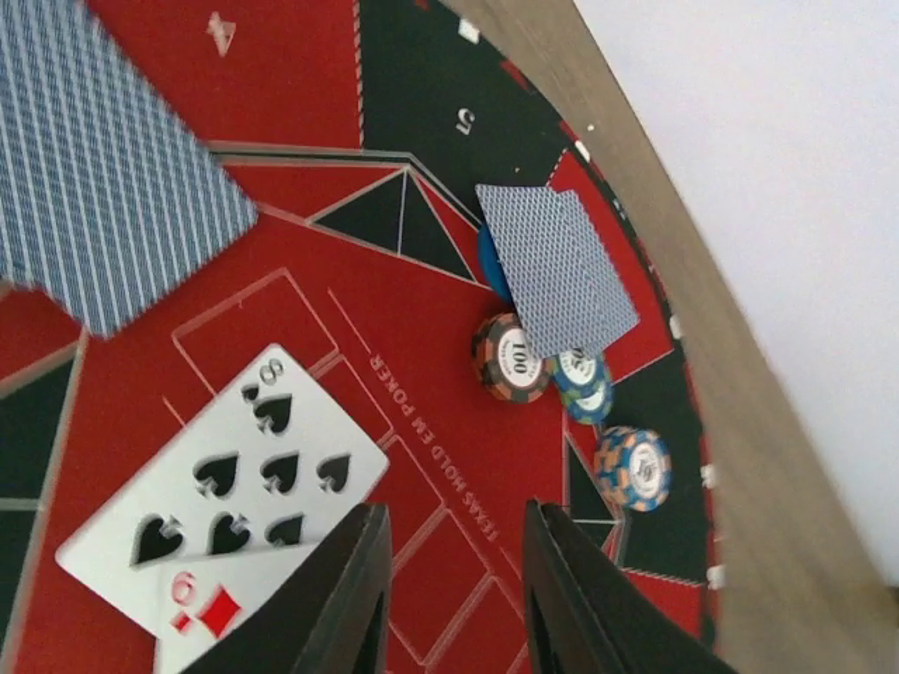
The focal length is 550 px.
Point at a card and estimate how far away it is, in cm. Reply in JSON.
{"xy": [270, 466], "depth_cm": 17.7}
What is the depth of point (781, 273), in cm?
41.7
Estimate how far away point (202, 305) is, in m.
0.174
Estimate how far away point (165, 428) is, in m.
0.162
